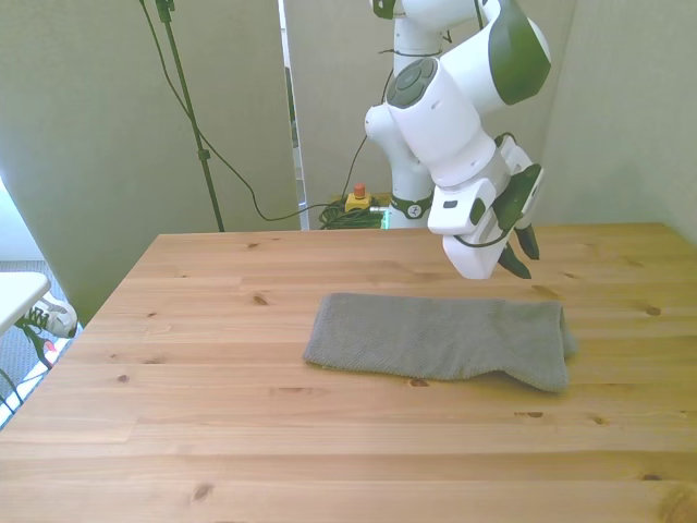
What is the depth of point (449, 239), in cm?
54.9
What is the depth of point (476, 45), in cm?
50.8
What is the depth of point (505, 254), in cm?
59.9
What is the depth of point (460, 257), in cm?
55.0
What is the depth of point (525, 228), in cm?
62.4
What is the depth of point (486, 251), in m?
0.559
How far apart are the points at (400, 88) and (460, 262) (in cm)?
22.4
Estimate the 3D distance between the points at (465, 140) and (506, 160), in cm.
11.9
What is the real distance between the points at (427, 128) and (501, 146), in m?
0.168
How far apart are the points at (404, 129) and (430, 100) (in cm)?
4.4
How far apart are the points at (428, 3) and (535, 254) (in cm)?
40.8
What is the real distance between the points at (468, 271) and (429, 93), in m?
0.228
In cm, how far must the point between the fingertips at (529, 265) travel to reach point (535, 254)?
1.8
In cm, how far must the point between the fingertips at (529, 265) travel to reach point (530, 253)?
1.9
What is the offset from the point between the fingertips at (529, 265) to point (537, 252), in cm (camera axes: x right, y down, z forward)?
0.8, -2.0, -0.9
